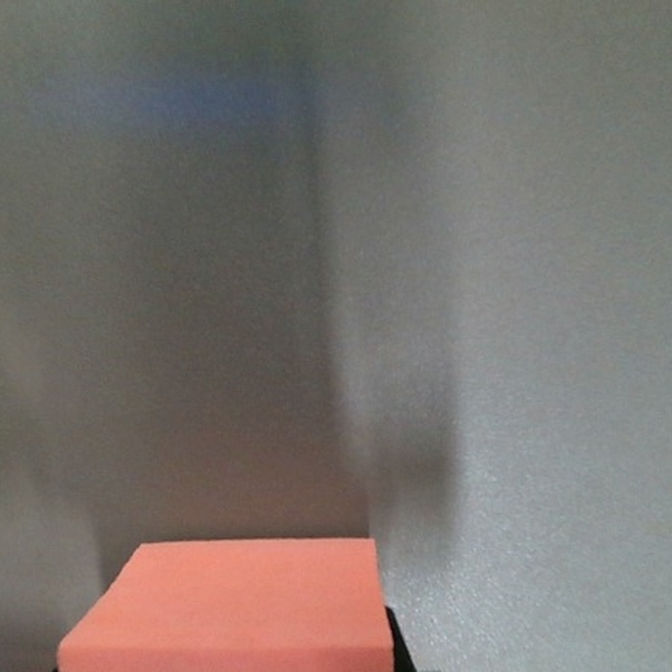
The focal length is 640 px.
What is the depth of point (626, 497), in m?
0.168
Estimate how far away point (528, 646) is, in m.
0.174
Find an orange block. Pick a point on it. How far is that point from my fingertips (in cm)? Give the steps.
Where the fingertips would meet: pixel (246, 633), depth ≈ 16.4 cm
Orange block: pixel (227, 669), depth ≈ 11.1 cm
Forward = object depth - fingertip depth = 11.1 - 16.4 = -5.3 cm
Right of the fingertips ≈ 0.0 cm
Down from the fingertips ≈ -1.3 cm
Distance = √(forward² + right² + down²) = √((-5.3)² + 0.0² + (-1.3)²) = 5.5 cm
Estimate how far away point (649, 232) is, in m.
0.160
